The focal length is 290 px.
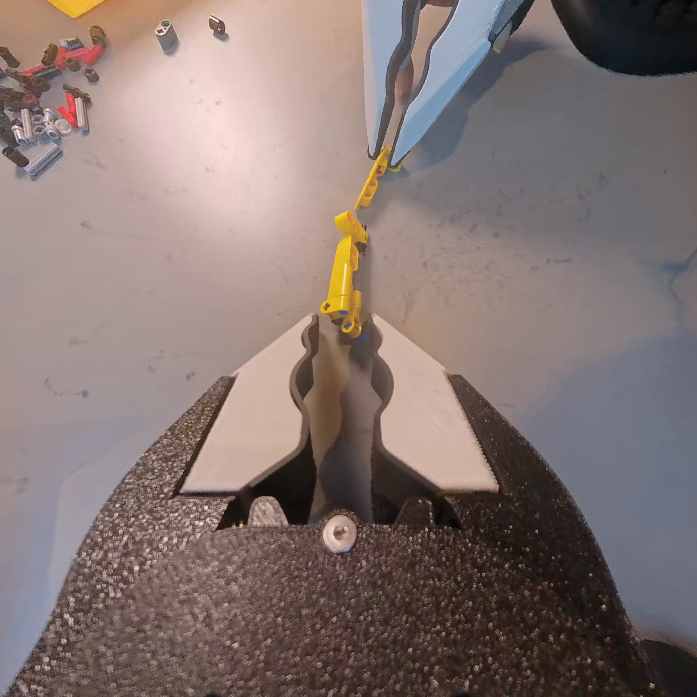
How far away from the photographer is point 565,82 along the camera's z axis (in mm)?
208

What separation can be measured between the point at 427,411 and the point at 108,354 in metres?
0.161

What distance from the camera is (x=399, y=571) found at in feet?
0.155

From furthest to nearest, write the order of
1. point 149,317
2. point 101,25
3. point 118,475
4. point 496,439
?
point 101,25, point 149,317, point 118,475, point 496,439

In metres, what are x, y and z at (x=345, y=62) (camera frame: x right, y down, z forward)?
(-0.002, -0.202, 0.207)

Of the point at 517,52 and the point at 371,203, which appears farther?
the point at 517,52

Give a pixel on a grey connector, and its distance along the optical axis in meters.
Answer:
(166,33), 0.198 meters

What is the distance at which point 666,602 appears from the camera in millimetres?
130

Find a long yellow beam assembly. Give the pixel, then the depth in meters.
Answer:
[343, 271], 0.147 meters

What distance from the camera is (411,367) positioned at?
0.327 feet

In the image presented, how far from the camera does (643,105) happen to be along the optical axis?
0.672 feet

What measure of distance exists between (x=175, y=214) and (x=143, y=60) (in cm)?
12.9

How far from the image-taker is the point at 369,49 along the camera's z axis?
14.8 centimetres

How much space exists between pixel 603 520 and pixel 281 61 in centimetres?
33.6

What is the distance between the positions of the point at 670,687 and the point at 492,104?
0.310 metres

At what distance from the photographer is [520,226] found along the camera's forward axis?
0.178 m

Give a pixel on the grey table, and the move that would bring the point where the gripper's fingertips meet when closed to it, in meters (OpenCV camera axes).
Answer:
(150,264), offset (-0.111, -0.033, 0.012)

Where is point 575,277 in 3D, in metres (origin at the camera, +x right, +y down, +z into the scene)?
(0.132, -0.041, 0.170)

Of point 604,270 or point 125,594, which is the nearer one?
point 125,594

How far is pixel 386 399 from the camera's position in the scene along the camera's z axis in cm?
10.2
